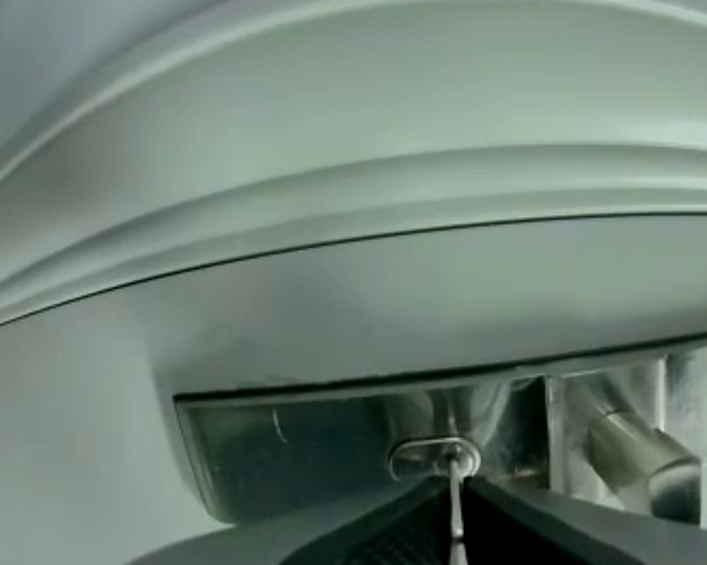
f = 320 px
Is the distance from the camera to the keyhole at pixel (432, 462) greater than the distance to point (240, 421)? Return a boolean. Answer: false
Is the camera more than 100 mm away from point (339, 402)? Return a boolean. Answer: true
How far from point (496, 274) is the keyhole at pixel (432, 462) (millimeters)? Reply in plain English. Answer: The vector from the keyhole at pixel (432, 462) to point (496, 274) has a length of 83 mm.
